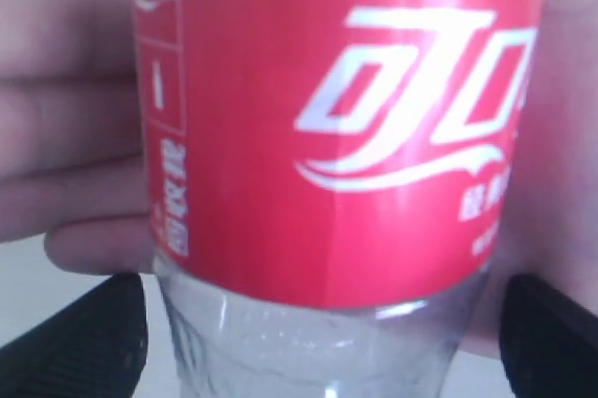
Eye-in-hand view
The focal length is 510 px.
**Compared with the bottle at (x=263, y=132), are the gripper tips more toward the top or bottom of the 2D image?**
bottom

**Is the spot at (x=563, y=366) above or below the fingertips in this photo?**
below

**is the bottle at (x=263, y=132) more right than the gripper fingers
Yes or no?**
no

